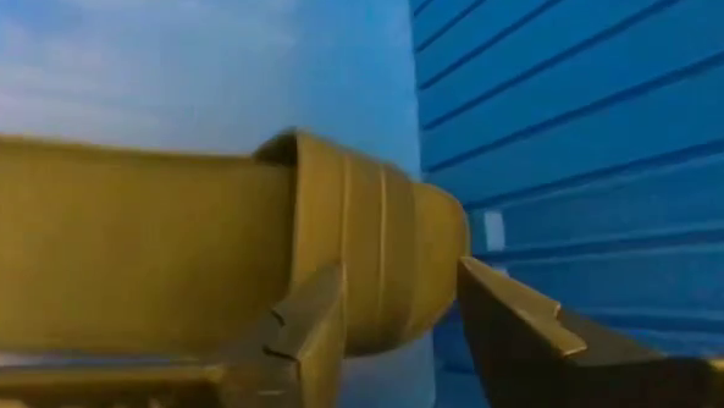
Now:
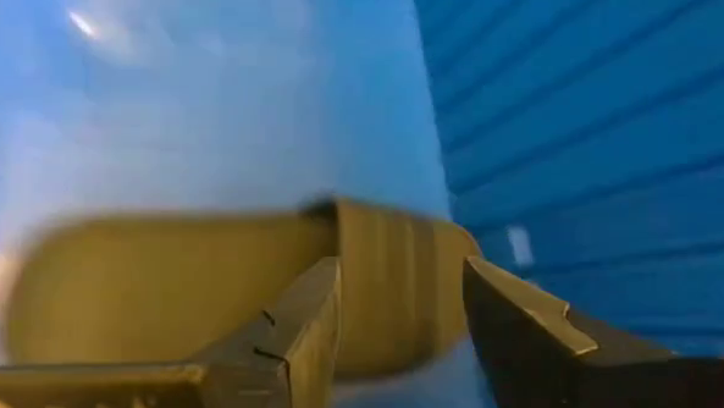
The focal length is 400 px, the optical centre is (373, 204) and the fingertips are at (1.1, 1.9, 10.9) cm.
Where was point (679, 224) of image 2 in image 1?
[672, 210]
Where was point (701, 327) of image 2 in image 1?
[685, 318]
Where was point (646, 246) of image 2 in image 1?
[634, 232]
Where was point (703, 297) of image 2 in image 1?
[691, 286]
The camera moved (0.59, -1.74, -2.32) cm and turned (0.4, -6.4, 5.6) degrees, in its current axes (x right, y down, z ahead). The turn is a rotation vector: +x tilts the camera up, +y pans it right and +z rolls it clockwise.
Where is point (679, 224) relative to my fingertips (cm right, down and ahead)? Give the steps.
In image 1: (672, 210)
Lens distortion: small
Without the rotation = (672, 210) rotated by (-0.4, 6.4, -5.6) degrees = (747, 179)
Parallax in x = 747 − 679 = 68 px
Pixels from centre = 747 − 373 = 374 px
Depth = (focal length × move right − pixels from centre × move ahead) ÷ parallax = (400 × 0.59 − 374 × (-2.32)) ÷ 68 = (236 − (-867.68)) ÷ 68 = 1103.68 ÷ 68 = 16.2 cm
Right of the camera ≈ 12.6 cm
Down from the camera ≈ 0.8 cm
Offset = (right, down, depth) − fingertips = (12.6, 0.8, 16.2) − (1.1, 1.9, 10.9) = (11.5, -1.1, 5.3) cm
Between the fingers? no
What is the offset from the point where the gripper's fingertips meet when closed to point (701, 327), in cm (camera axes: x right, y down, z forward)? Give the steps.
In image 1: (685, 318)
Lens distortion: small
Without the rotation = (685, 318) rotated by (-0.4, 6.4, -5.6) degrees = (776, 296)
Parallax in x = 776 − 701 = 75 px
Pixels from centre = 776 − 373 = 403 px
Depth = (focal length × move right − pixels from centre × move ahead) ÷ parallax = (400 × 0.59 − 403 × (-2.32)) ÷ 75 = (236 − (-934.96)) ÷ 75 = 1170.96 ÷ 75 = 15.6 cm
Right of the camera ≈ 13.0 cm
Down from the camera ≈ 4.9 cm
Offset = (right, down, depth) − fingertips = (13.0, 4.9, 15.6) − (1.1, 1.9, 10.9) = (11.9, 3.0, 4.7) cm
Between the fingers? no
